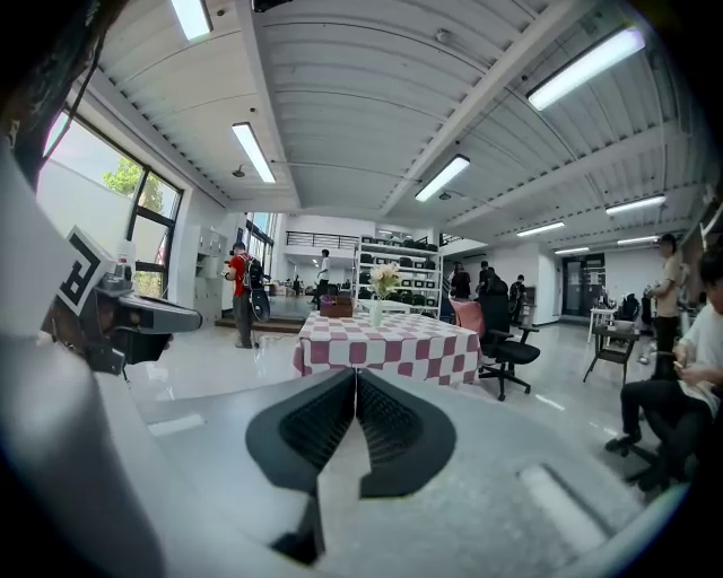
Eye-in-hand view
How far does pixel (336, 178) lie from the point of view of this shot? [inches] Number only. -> 109.6
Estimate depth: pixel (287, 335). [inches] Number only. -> 115.6
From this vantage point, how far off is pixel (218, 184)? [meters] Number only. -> 2.642
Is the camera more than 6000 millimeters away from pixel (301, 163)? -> no
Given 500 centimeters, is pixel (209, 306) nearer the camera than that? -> yes
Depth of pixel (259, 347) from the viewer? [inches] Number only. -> 89.9
